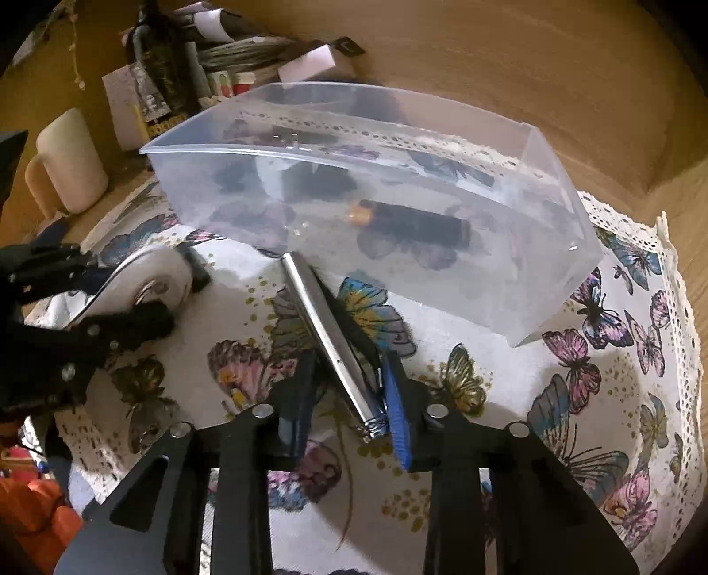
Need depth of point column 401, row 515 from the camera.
83 mm
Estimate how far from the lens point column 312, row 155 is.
96 mm
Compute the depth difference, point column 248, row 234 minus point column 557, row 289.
71 mm
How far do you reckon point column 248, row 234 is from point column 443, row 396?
143 mm
